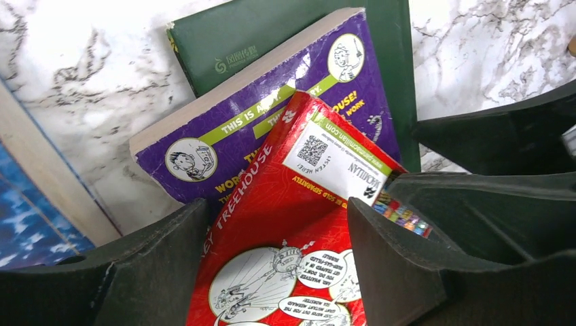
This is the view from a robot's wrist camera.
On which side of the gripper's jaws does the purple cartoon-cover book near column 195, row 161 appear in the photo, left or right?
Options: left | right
left
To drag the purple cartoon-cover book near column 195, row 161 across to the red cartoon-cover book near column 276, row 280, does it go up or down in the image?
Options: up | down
down
